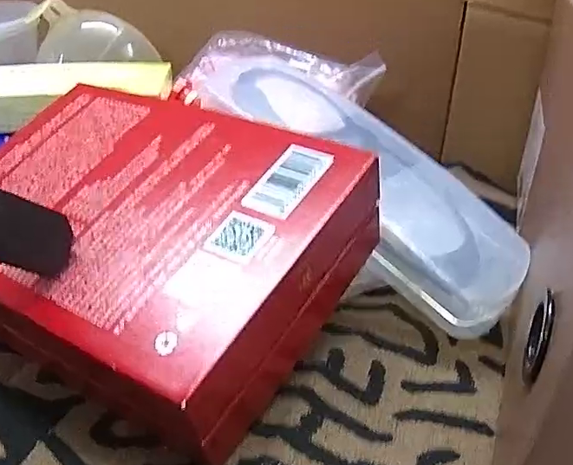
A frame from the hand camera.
(1) Tell me the distance between the camera and pixel (532, 388). Tell me briefly.
Solution: I'd say 0.157 m.
(2) Pixel (71, 32) is how far from the camera? Tell me briefly.
Solution: 0.375 m from the camera.
(3) I want the one farther from the camera, pixel (143, 217) or pixel (512, 439). Tell me briefly.
Solution: Pixel (143, 217) is farther.
(4) Less than 0.6 m from the camera: is that where pixel (8, 36) is?
Solution: Yes
(5) Need depth of pixel (483, 242) from the camera. Tell me briefly.
Solution: Pixel (483, 242) sits about 0.235 m away.
